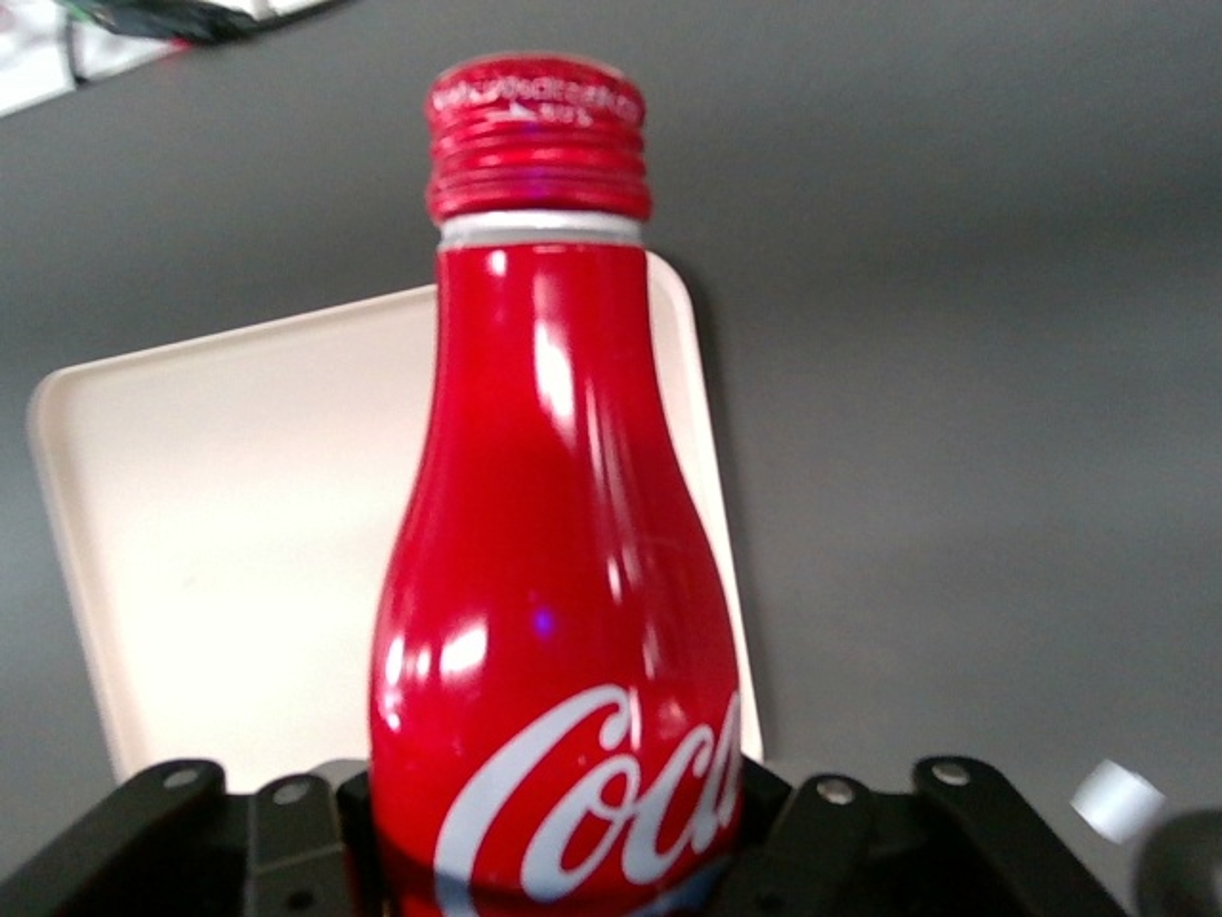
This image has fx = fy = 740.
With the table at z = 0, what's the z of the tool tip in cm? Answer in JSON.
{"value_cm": 18}
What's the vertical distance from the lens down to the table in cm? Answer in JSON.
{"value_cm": 33}
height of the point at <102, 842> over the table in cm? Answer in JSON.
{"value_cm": 26}
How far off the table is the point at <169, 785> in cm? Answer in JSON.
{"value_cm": 25}
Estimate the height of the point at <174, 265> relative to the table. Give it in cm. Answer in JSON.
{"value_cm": 0}
